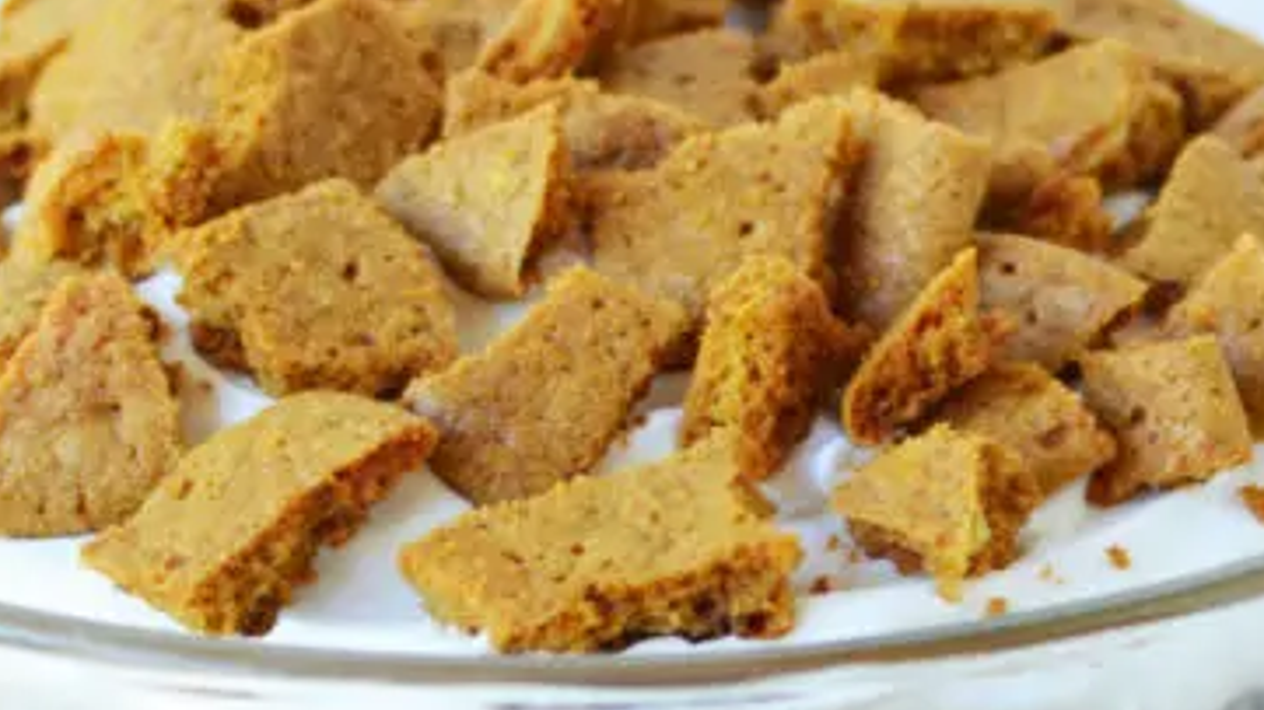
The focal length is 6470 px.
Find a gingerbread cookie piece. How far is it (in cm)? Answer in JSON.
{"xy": [260, 508], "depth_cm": 58.5}
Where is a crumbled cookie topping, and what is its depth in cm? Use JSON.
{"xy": [610, 239], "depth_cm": 63.6}
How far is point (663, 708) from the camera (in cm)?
55.6
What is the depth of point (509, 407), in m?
0.607
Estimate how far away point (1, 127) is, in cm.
67.5
